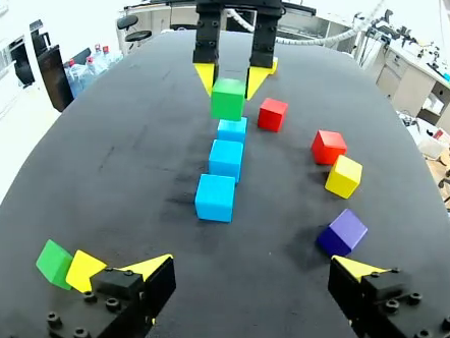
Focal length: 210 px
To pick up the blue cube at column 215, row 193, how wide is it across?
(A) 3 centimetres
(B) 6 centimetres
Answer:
(A)
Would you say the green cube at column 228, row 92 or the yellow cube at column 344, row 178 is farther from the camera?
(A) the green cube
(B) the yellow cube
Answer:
(B)
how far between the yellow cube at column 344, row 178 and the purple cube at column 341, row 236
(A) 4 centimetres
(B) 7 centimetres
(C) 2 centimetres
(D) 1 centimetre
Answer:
(B)
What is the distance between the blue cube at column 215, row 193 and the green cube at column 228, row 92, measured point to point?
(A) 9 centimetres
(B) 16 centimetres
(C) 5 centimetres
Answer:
(A)
